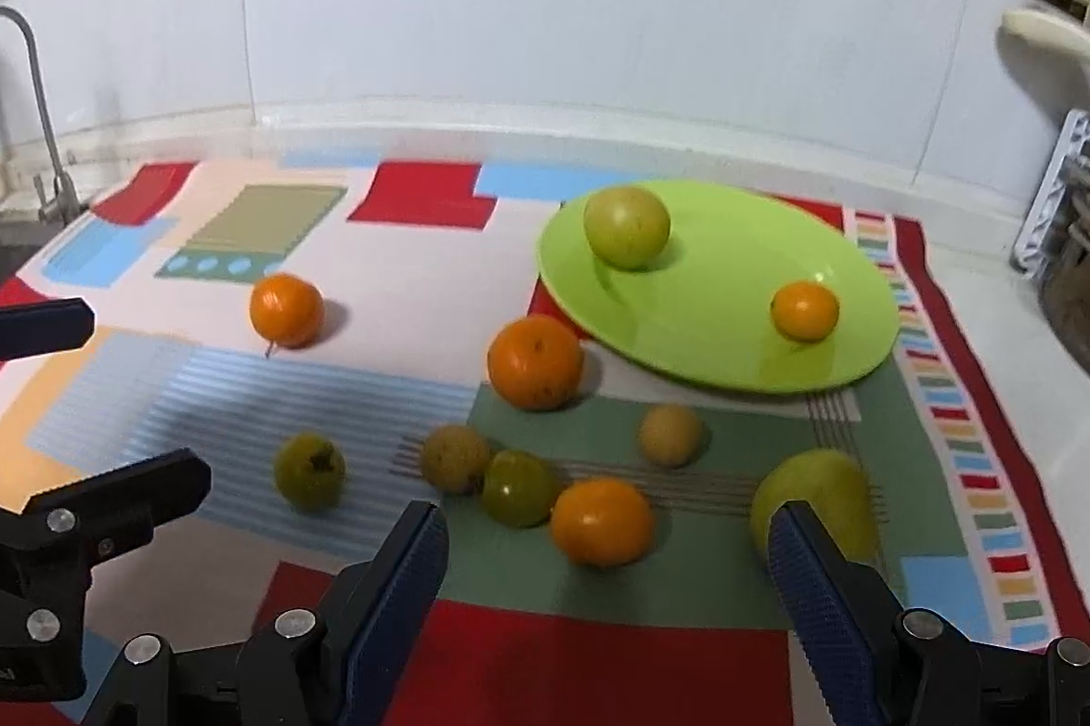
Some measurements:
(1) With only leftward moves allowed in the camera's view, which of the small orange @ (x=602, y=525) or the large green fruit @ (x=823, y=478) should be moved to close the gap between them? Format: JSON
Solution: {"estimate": "the large green fruit"}
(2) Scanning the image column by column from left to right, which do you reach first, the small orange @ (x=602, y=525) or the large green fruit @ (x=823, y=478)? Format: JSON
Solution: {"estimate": "the small orange"}
